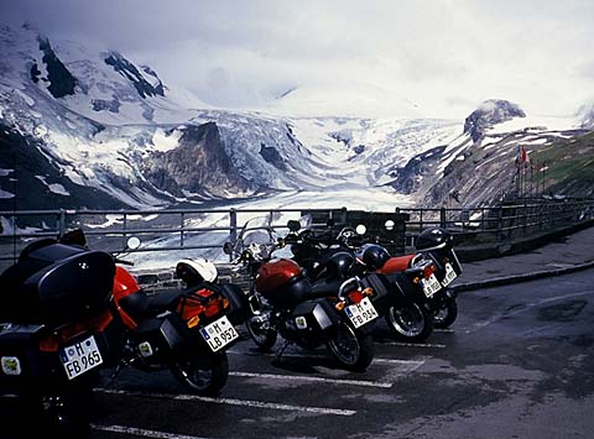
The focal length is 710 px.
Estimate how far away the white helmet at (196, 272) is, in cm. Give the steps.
Edges: (175, 272), (218, 272)
Actual span ≈ 37.2 cm
Span in the image = 218 - 175 = 43 px
Depth = focal length * actual span / span in the image = 710 * 37.2 / 43 = 614.2 cm
